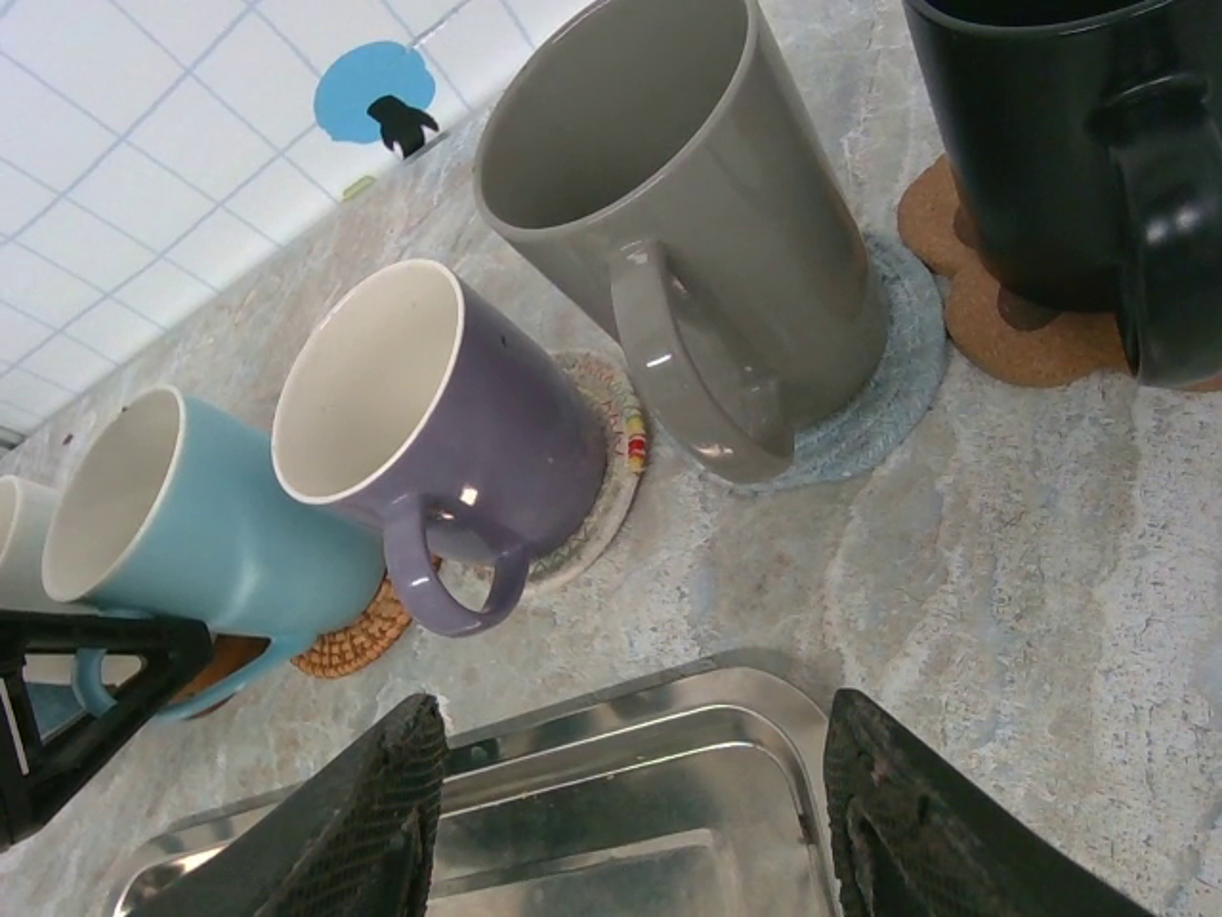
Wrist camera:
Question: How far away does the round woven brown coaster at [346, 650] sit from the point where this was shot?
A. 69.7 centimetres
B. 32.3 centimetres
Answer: B

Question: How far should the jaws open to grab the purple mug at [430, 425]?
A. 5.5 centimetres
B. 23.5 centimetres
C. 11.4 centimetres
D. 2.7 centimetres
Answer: C

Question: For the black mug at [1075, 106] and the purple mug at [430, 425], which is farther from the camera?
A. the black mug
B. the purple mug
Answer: B

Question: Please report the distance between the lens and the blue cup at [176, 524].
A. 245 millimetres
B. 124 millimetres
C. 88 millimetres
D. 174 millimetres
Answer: A

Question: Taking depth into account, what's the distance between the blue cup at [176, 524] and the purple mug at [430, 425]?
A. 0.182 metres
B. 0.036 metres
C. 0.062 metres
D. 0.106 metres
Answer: D

